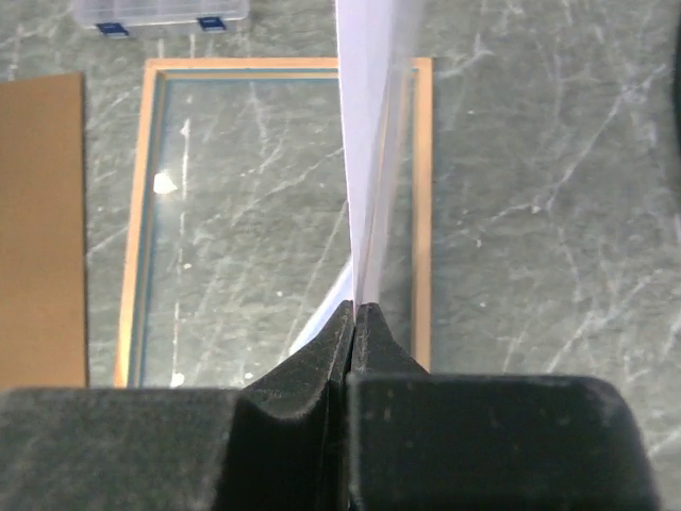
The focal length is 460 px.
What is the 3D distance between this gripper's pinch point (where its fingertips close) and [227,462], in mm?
118

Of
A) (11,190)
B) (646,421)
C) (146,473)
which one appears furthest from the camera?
(11,190)

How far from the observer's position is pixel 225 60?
56.0 centimetres

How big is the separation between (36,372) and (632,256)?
67.8 centimetres

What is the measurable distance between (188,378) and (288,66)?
0.38m

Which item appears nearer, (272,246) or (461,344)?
(461,344)

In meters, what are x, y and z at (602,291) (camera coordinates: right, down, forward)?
(0.287, 0.039, 0.481)

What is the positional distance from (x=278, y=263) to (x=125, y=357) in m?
0.20

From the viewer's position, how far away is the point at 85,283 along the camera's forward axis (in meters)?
0.55

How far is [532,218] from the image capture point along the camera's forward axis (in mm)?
500

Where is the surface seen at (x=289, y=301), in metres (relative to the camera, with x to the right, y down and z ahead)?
(-0.055, 0.051, 0.521)

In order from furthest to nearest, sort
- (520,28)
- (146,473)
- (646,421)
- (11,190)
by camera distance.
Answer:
(11,190) > (520,28) > (646,421) > (146,473)

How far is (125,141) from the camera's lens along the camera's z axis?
0.57 m

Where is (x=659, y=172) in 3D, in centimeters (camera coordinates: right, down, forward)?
(36.0, -9.3, 48.9)

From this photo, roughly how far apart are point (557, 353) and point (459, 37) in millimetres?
382

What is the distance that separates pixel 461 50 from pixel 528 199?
0.641 ft

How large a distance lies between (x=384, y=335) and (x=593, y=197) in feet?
1.58

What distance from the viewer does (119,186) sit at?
0.56 m

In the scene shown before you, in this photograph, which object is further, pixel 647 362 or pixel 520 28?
pixel 520 28

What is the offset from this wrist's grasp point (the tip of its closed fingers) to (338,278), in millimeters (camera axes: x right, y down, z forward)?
(-7, 7, 368)

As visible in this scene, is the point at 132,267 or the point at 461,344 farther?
the point at 132,267

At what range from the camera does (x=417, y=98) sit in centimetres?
52.6

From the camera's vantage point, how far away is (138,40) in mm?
586

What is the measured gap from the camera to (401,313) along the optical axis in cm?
50.4

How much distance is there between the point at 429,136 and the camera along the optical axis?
52.3cm

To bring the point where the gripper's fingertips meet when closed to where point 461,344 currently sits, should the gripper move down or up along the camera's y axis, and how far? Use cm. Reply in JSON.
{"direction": "down", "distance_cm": 7.8}

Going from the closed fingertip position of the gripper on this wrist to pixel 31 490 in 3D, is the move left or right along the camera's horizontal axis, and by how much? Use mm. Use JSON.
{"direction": "left", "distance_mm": 26}
